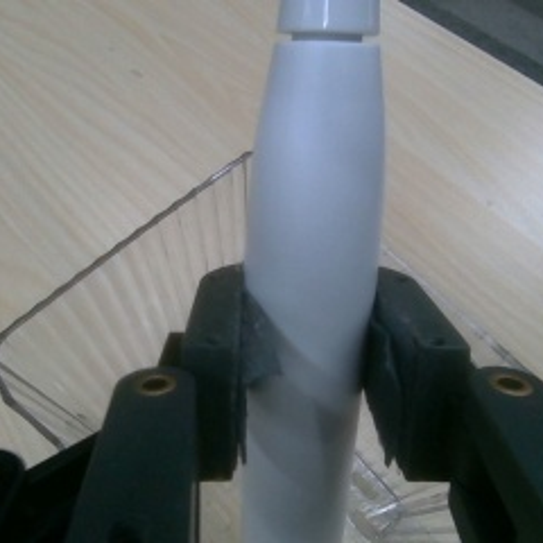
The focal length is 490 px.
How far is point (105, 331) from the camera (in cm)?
23.0
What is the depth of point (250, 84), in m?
0.317
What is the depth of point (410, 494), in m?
0.196
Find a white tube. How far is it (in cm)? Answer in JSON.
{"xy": [315, 195], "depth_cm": 8.2}
